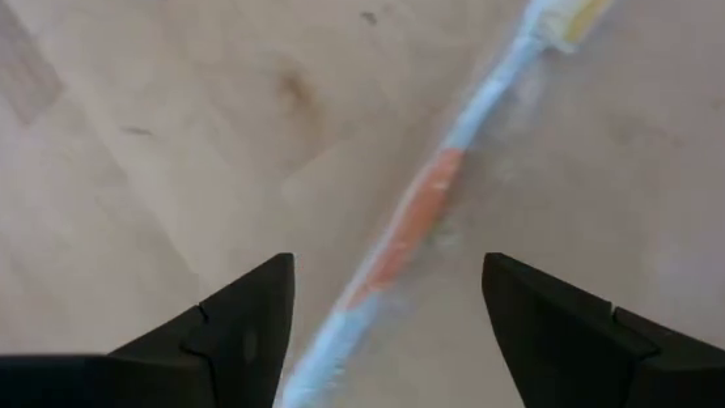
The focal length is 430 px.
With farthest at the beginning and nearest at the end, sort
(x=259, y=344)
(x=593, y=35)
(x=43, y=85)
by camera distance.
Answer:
(x=43, y=85)
(x=593, y=35)
(x=259, y=344)

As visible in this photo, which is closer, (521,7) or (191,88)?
(521,7)

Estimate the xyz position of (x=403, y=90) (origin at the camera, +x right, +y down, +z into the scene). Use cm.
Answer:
(1.2, -3.5, 12.9)

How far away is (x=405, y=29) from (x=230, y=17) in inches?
2.31

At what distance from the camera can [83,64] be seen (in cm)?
15.4

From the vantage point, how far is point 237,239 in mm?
153

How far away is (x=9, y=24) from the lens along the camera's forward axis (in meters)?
0.158

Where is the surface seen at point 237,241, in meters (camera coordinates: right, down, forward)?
(-0.046, 0.014, 0.153)

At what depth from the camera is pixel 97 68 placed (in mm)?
153

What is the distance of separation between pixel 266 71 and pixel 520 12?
7.9 cm

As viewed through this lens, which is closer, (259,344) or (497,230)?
(259,344)

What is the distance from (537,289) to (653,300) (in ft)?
0.213

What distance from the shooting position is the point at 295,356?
0.157m

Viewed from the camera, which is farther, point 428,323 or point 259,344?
point 428,323

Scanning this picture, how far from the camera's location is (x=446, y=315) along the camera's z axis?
0.139 metres

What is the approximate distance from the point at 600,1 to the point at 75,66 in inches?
7.02

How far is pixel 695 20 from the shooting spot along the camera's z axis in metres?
0.108

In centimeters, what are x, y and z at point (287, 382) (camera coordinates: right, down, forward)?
(-2.9, 6.8, 16.0)

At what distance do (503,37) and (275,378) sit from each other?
0.107m

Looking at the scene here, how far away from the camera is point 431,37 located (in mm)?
124

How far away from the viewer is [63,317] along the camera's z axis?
0.597 ft

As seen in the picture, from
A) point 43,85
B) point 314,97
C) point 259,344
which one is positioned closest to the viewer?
point 259,344

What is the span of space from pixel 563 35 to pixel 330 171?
0.257 feet
